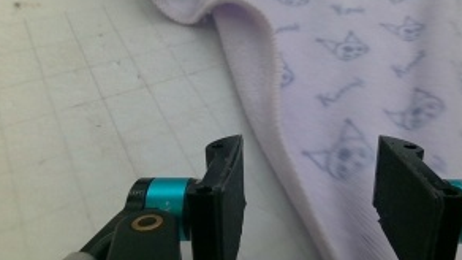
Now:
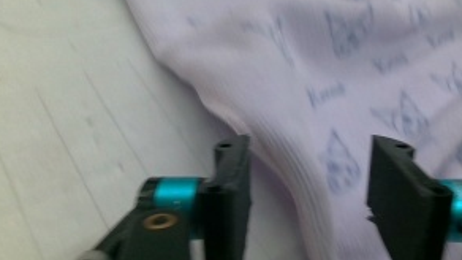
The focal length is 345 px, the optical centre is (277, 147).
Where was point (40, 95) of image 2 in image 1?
[68, 17]
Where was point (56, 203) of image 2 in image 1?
[69, 81]
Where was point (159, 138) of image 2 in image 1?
[152, 49]
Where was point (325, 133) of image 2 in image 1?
[288, 54]
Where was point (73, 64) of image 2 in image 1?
[95, 0]
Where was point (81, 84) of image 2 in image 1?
[99, 12]
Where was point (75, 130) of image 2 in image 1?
[90, 40]
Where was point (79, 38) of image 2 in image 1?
out of view
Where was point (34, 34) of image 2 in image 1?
out of view
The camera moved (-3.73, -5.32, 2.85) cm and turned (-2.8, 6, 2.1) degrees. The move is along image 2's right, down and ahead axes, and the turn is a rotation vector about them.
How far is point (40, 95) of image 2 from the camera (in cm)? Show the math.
Match in image 1: (68, 17)
Lens distortion: small
Corrected for the turn = (68, 17) rotated by (2.8, -6, -2.1) degrees = (4, -4)
Disparity in y = -4 − 95 = -99 px
Pixels from centre = -4 − 147 = -151 px
Depth = (focal length × move down − pixels from centre × move ahead) ÷ disparity = (345 × (-5.32) − (-151) × 2.85) ÷ (-99) = (-1835.4 − (-430.35)) ÷ (-99) = -1405.05 ÷ (-99) = 14.2 cm
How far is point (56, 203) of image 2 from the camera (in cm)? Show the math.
Match in image 1: (69, 81)
Lens distortion: small
Corrected for the turn = (69, 81) rotated by (2.8, -6, -2.1) degrees = (11, 67)
Disparity in y = 67 − 203 = -136 px
Pixels from centre = 67 − 147 = -80 px
Depth = (focal length × move down − pixels from centre × move ahead) ÷ disparity = (345 × (-5.32) − (-80) × 2.85) ÷ (-136) = (-1835.4 − (-228)) ÷ (-136) = -1607.4 ÷ (-136) = 11.8 cm
